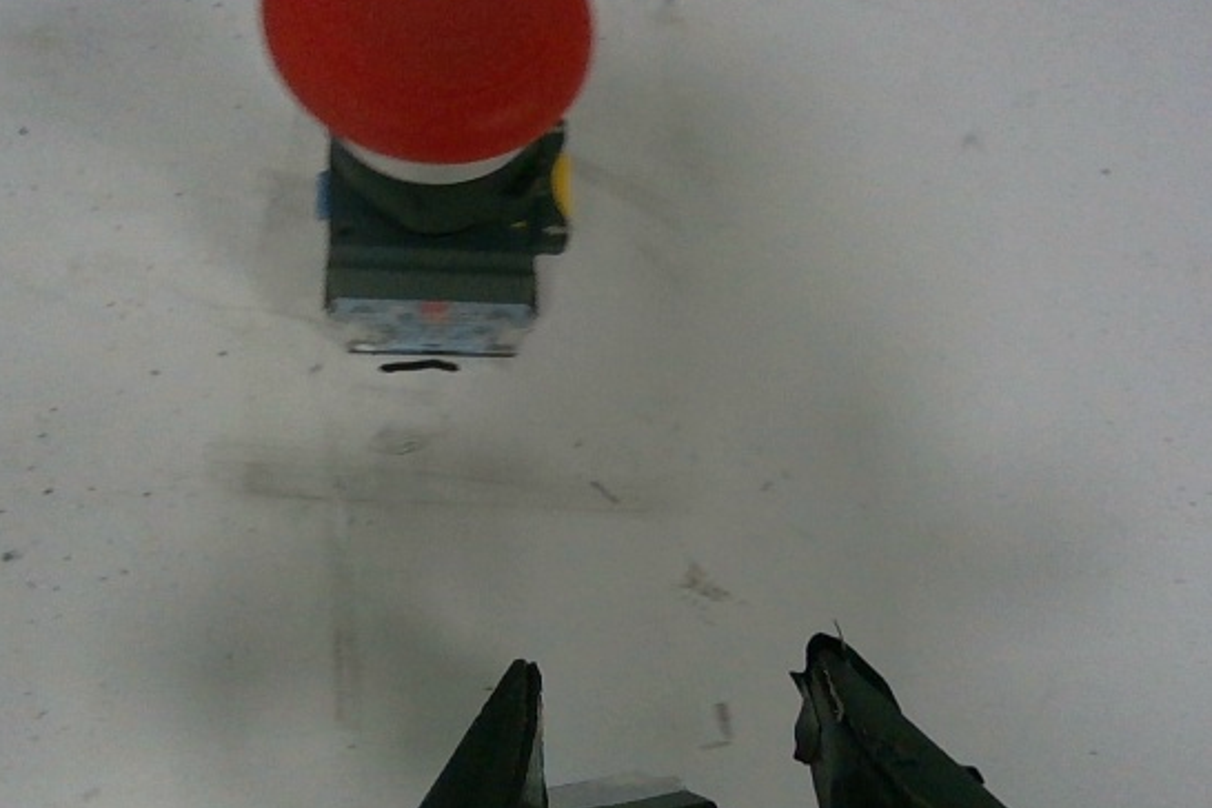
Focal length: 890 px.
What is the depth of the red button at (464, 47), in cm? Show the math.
True size: about 3.6 cm
Opposite edges: (269, 47), (589, 47)
Size in pixels = 589 - 269 = 320 px
Distance = focal length * true size / size in pixels = 890 * 3.6 / 320 = 10.0 cm
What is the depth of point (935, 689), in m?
0.170
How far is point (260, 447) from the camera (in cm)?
16.3
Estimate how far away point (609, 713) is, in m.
0.160
